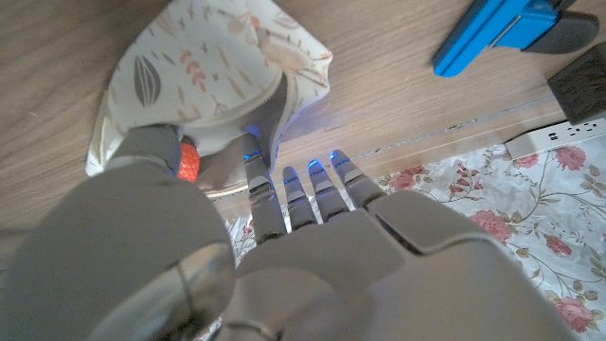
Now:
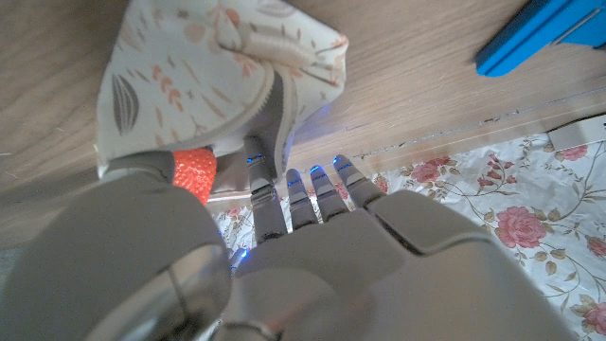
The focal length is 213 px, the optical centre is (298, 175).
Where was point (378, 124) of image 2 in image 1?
[354, 126]
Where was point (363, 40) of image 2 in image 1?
[333, 35]
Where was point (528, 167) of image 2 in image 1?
[492, 174]
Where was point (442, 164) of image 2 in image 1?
[417, 173]
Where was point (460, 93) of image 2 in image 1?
[424, 96]
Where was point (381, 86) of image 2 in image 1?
[353, 84]
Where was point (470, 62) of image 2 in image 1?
[428, 64]
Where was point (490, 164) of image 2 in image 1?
[458, 172]
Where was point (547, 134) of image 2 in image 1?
[505, 145]
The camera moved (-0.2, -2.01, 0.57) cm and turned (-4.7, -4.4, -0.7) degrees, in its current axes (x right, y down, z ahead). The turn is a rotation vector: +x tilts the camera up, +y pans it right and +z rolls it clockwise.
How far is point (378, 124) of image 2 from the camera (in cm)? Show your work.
Match in image 1: (354, 126)
Lens distortion: small
Corrected for the turn = (354, 126) rotated by (4.7, 4.4, 0.7) degrees = (374, 107)
Disparity in y = 107 - 124 = -17 px
Pixels from centre = 107 - 175 = -68 px
Depth = (focal length × move down - pixels from centre × move ahead) / disparity = (213 × (-2.01) - (-68) × 0.57) / (-17) = (-428.13 - (-38.76)) / (-17) = -389.37 / (-17) = 22.9 cm
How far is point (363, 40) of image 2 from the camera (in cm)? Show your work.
Match in image 1: (333, 35)
Lens distortion: small, but non-square pixels can throw off triangulation
Depth ≈ 10.8 cm
